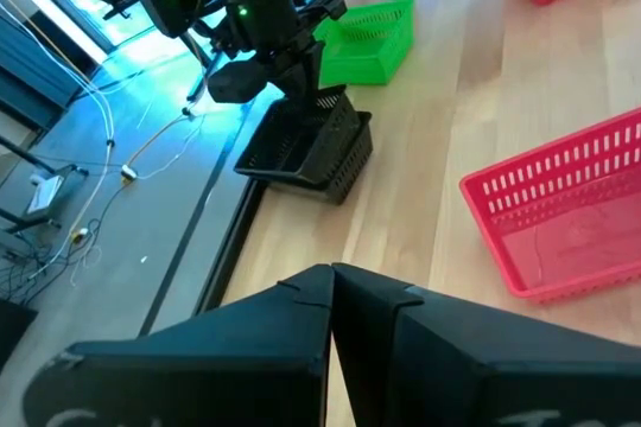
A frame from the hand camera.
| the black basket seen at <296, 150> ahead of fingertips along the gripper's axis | 16.6 inches |
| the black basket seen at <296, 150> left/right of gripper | Left |
